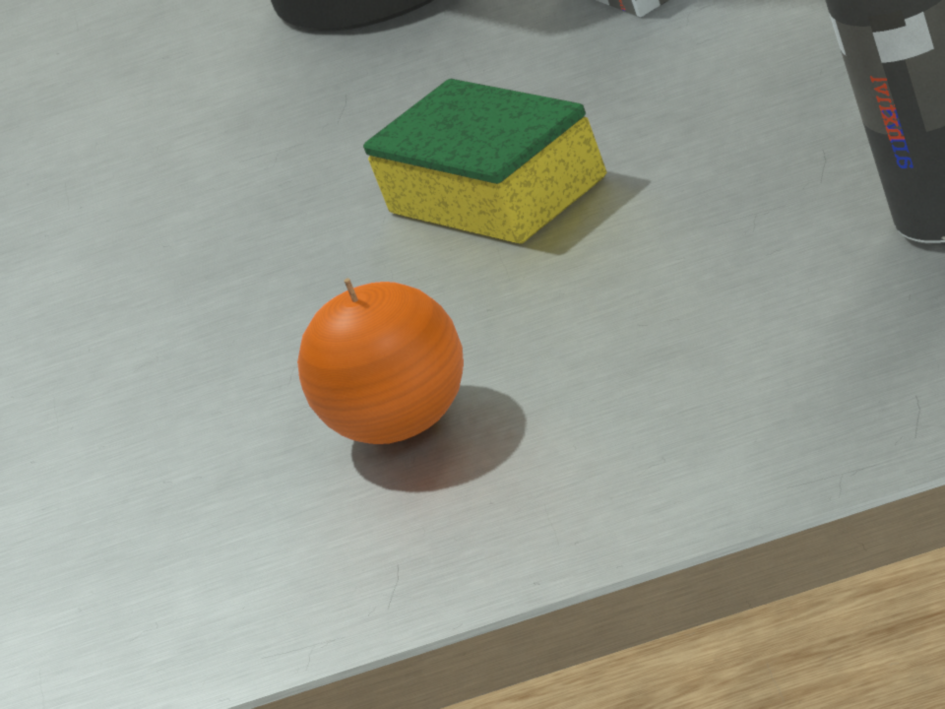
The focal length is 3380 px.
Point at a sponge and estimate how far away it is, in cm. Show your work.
Location: (485, 160)
Endpoints: (370, 138), (597, 182)
Size in pixels = sqrt((597 - 370)^2 + (182 - 138)^2) = 231 px
Physical size: about 10.7 cm
Depth = focal length * physical size / size in pixels = 3380 * 10.7 / 231 = 156.6 cm
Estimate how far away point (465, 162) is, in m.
1.491
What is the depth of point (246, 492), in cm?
139.6
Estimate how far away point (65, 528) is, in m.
1.419
